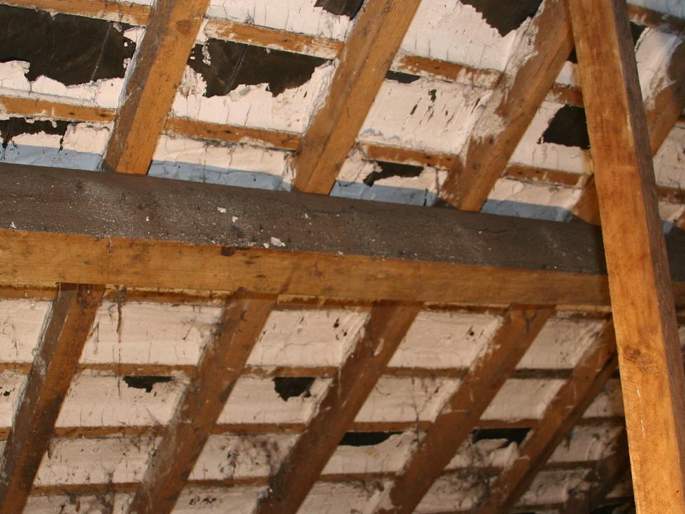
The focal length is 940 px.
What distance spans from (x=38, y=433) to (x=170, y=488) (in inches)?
26.3

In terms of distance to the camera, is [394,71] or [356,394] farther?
[356,394]

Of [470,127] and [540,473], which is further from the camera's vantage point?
[540,473]

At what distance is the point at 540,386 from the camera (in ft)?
14.4

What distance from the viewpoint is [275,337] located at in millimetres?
3605

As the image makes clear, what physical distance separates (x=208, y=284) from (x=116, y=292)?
72 cm

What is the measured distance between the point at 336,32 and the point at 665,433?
1481 mm

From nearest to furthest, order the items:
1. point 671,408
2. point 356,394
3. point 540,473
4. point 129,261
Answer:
point 671,408
point 129,261
point 356,394
point 540,473

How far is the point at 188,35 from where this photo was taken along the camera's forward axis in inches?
99.5

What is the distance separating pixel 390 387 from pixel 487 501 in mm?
1179

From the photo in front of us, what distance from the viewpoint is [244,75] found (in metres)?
2.82

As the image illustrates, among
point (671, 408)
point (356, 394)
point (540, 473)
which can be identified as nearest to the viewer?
point (671, 408)

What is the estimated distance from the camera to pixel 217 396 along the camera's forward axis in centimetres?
353

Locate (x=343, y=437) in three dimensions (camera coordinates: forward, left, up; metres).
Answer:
(4.15, -0.01, -0.80)

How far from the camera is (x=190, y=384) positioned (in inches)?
141

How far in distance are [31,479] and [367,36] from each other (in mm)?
2077

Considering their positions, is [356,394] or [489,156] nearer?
[489,156]

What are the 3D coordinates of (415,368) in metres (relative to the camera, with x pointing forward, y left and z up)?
(3.96, -0.30, -0.47)

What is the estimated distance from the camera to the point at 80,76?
265 centimetres

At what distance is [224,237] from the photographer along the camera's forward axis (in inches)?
103

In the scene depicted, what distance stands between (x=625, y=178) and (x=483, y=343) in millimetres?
1923

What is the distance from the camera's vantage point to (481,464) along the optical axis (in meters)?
4.64

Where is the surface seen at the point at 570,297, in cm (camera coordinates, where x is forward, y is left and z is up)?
(331, -79, -14)
